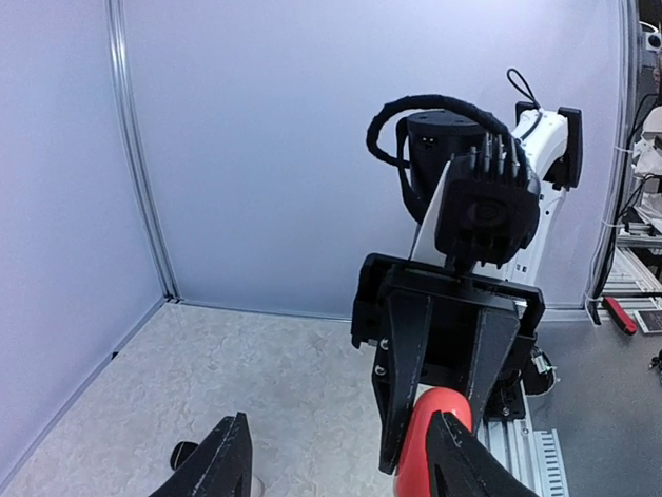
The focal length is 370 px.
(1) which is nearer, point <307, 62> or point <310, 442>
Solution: point <310, 442>
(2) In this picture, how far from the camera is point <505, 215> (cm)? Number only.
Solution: 12.8
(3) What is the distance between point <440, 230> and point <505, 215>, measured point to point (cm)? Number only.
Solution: 2.8
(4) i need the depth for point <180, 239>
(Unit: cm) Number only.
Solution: 85.2
